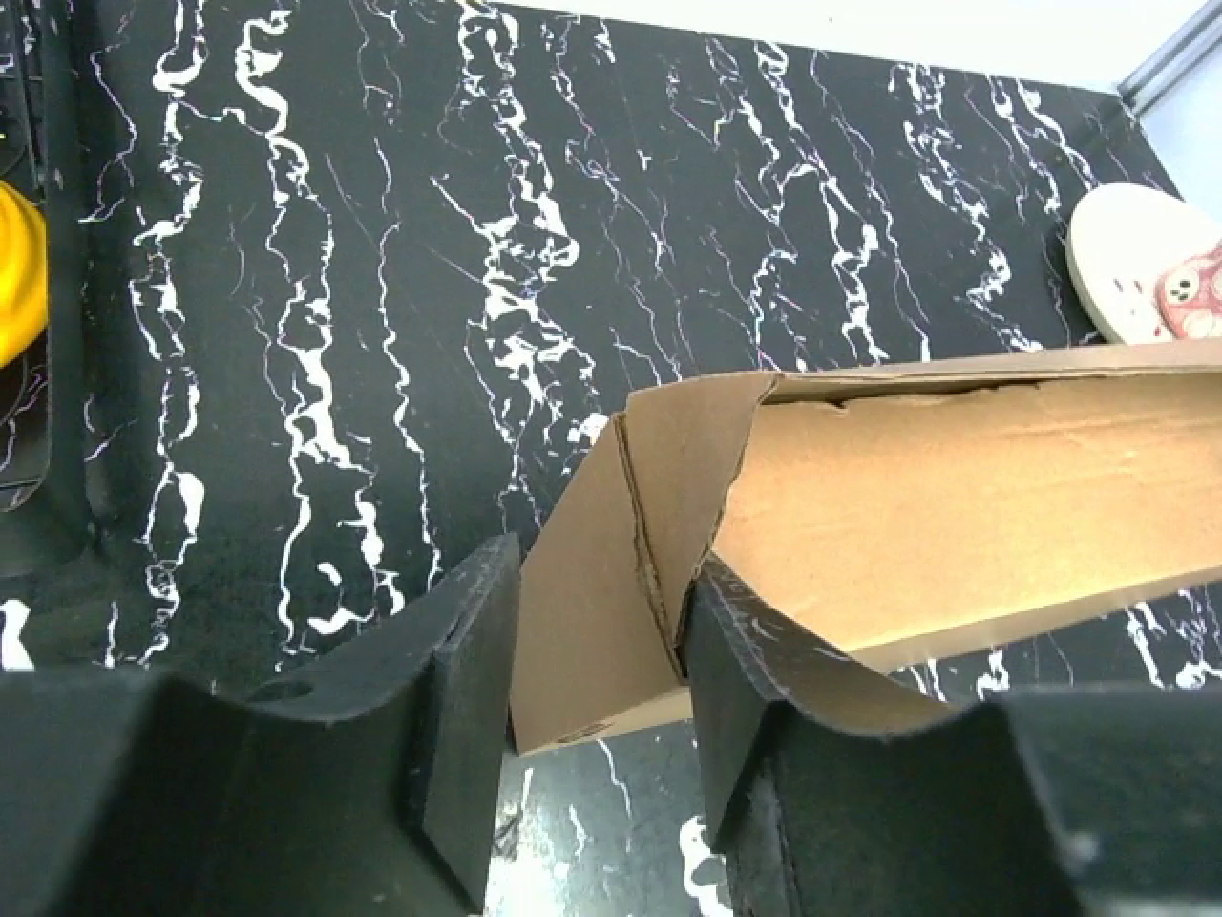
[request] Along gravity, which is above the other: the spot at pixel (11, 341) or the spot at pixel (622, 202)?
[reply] spot at pixel (11, 341)
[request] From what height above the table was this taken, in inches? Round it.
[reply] 12
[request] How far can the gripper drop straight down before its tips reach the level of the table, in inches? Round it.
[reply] 7
